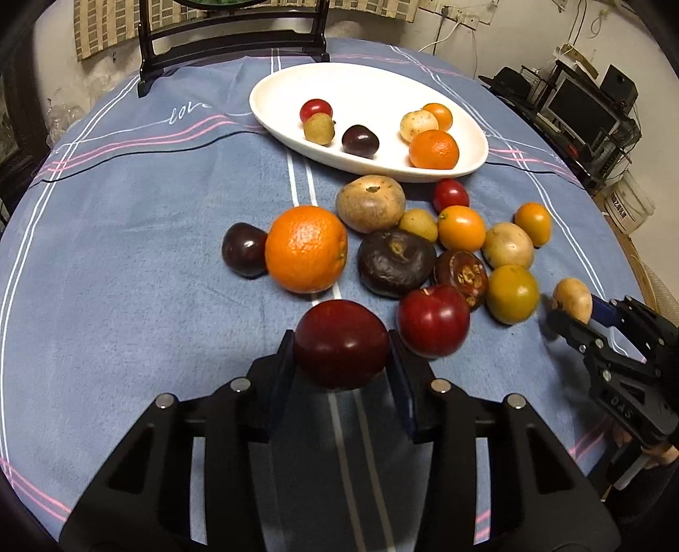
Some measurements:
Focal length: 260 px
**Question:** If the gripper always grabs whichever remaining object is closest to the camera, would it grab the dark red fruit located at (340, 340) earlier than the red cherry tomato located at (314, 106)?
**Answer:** yes

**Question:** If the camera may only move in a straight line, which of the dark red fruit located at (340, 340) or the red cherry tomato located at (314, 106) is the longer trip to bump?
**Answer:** the red cherry tomato

